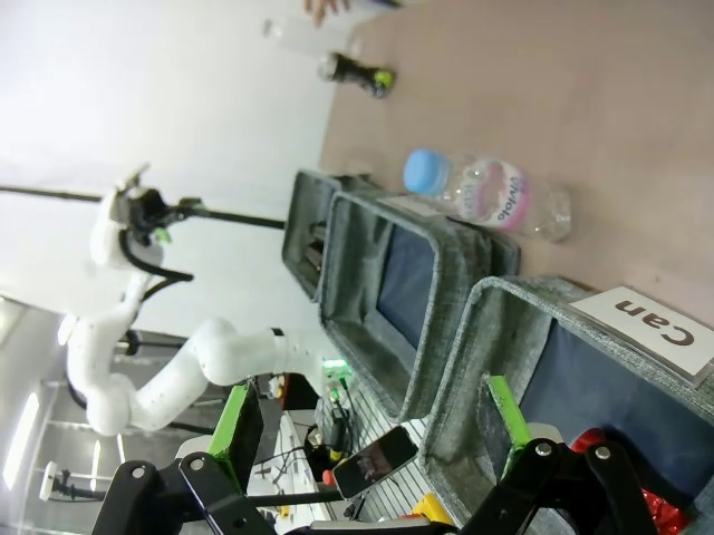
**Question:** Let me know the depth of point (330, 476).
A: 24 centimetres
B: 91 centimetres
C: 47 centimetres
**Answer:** B: 91 centimetres

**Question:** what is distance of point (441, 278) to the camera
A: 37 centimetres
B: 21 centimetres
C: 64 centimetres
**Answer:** A: 37 centimetres

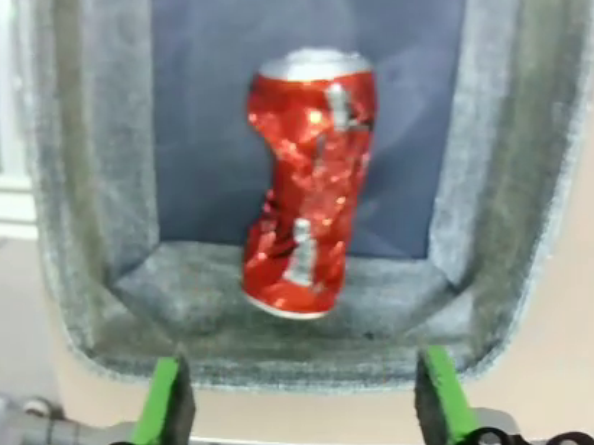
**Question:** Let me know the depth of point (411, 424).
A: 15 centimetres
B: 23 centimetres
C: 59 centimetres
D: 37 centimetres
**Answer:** D: 37 centimetres

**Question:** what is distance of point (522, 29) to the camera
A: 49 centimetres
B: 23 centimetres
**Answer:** B: 23 centimetres

